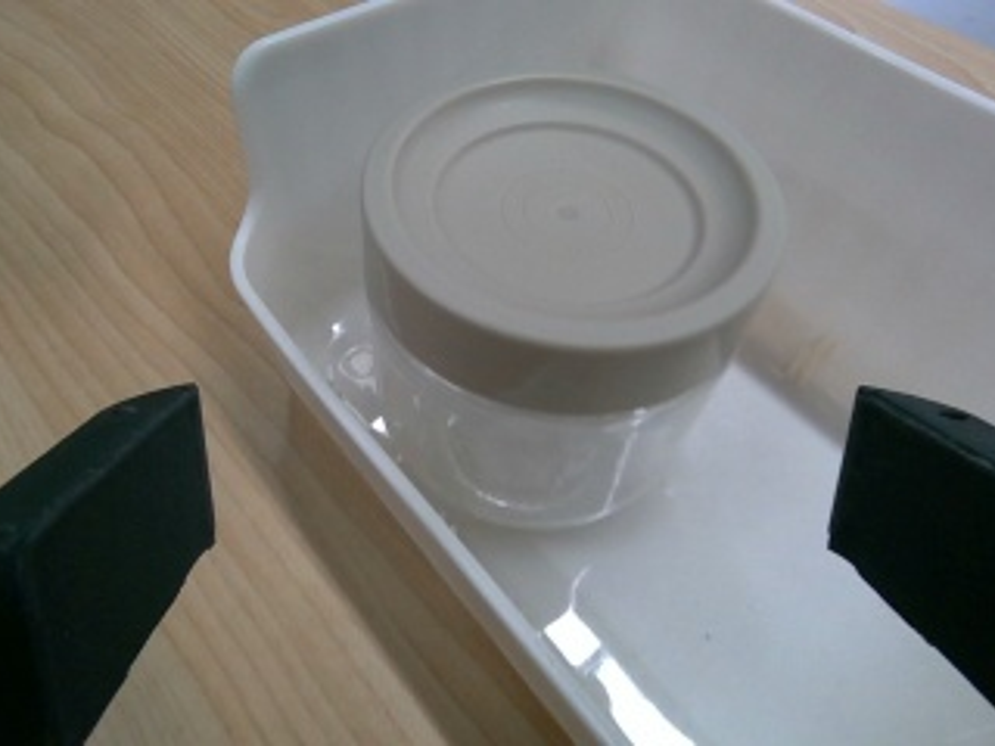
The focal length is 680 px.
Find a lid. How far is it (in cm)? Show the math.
Pixel: (573, 209)
Opposite edges: (368, 245), (778, 245)
Apparent size = 778 - 368 = 410 px
Real size ≈ 7.2 cm
Distance = focal length · real size / apparent size = 680 · 7.2 / 410 = 11.9 cm
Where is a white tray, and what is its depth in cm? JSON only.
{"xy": [691, 629], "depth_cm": 16.7}
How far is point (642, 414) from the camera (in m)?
0.128
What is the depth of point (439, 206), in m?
0.128
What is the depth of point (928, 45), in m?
0.337
